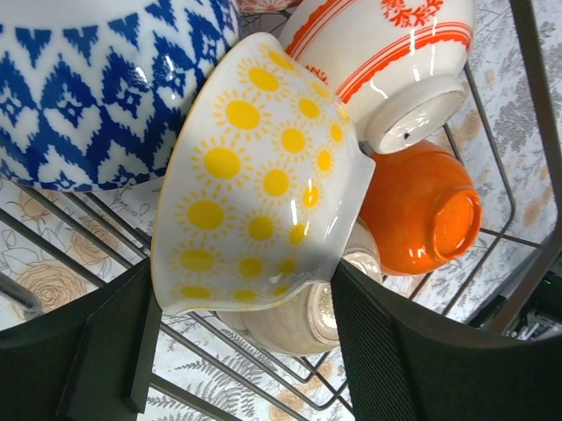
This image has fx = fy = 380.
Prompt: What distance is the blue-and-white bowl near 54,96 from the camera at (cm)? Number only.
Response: 9.6

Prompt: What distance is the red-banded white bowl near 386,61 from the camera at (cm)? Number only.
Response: 16.9

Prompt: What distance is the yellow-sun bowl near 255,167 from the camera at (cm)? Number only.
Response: 11.3

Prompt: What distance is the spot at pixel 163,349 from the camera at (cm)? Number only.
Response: 26.2

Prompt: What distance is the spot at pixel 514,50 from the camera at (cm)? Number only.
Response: 41.1

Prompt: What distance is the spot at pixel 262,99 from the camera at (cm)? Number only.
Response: 11.7

